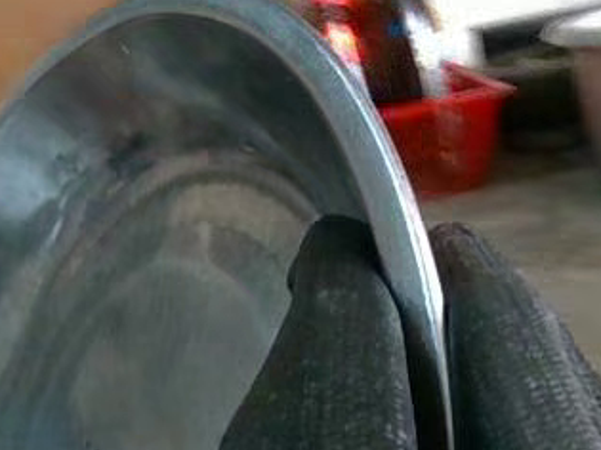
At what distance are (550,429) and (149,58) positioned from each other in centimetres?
11.7

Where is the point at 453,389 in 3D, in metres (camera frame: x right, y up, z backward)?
(0.014, -0.015, -0.071)

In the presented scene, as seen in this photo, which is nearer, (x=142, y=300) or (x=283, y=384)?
(x=283, y=384)

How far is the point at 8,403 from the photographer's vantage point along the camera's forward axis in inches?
7.84

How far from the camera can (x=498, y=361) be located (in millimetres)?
68

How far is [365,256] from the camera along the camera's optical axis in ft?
0.272

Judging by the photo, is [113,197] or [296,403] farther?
[113,197]

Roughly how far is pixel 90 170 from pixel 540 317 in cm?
14.1

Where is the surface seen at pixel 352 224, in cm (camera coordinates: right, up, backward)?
(0.6, 0.0, -9.2)

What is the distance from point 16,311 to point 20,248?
0.054ft

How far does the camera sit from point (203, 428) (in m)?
0.151

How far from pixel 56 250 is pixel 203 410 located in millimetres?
71

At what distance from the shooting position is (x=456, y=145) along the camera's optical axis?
63.5cm

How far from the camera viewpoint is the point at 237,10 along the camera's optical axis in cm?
12.1

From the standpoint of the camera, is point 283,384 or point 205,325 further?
point 205,325

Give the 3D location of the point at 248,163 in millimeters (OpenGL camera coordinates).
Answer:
(-10, 13, -155)

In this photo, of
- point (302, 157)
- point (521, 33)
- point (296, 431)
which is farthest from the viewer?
point (521, 33)

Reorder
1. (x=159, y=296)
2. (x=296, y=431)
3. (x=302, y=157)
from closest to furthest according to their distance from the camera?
(x=296, y=431)
(x=302, y=157)
(x=159, y=296)

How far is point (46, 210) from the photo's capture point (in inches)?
7.79

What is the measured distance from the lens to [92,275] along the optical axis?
19.3 centimetres

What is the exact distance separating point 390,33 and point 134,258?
50.6 centimetres

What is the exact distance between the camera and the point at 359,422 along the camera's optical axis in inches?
2.41
